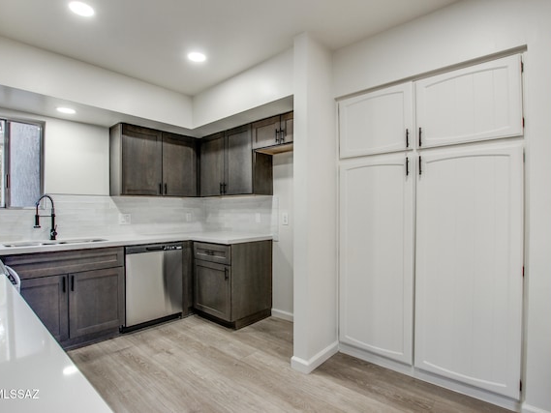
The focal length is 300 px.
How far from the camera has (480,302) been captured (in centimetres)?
194

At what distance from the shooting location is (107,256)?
275cm

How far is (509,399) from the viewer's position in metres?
1.86

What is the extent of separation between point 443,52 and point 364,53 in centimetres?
56

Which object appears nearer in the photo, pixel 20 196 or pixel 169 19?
pixel 169 19

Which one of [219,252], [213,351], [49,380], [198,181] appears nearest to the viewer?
[49,380]

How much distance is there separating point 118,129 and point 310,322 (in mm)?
2688

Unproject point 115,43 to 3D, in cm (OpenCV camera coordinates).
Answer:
(-126, -128, 234)

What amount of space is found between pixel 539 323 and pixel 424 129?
1314 millimetres

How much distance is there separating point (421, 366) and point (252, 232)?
2.11 meters

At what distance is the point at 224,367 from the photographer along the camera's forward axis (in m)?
2.30

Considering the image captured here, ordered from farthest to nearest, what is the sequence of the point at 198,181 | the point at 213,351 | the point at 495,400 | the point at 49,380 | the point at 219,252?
1. the point at 198,181
2. the point at 219,252
3. the point at 213,351
4. the point at 495,400
5. the point at 49,380

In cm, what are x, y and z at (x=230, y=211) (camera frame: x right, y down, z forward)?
(-57, 6, 386)

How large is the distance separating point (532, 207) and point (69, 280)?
3315 mm

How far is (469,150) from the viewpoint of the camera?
6.46 ft

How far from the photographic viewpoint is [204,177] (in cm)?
373

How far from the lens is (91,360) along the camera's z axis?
2.35 meters

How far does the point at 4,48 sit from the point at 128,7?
109cm

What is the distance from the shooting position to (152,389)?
1.99 m

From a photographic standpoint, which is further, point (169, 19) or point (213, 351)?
point (213, 351)

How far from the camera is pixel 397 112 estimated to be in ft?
7.35

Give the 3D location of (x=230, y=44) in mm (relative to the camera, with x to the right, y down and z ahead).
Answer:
(-361, -1297, 2433)

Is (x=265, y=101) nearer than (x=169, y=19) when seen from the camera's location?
No
